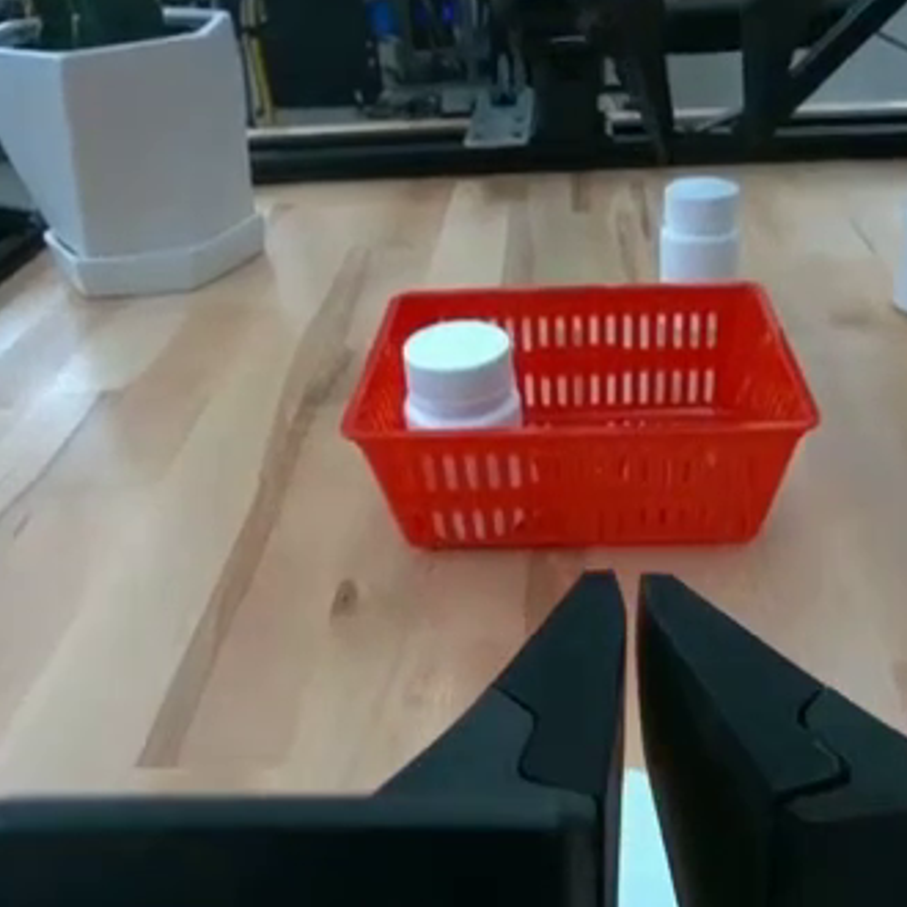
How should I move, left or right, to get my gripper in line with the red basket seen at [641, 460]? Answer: right
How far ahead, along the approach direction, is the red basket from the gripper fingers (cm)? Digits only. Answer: 18.3
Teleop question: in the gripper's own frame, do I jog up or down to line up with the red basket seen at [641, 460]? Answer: down
